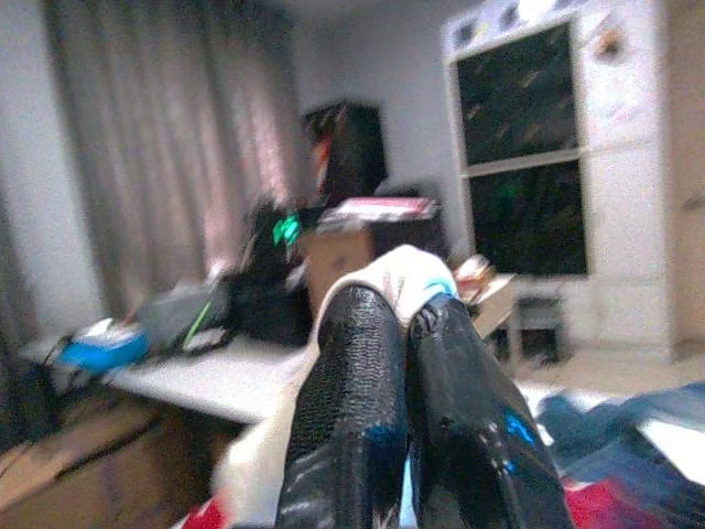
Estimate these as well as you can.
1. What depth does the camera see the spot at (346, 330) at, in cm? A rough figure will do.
7 cm
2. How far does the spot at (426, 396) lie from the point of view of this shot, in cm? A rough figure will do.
6 cm
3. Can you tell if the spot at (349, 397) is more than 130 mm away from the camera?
no
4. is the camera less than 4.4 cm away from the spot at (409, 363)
no
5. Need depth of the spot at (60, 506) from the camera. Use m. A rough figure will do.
0.93 m
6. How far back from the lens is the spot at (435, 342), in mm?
72 mm
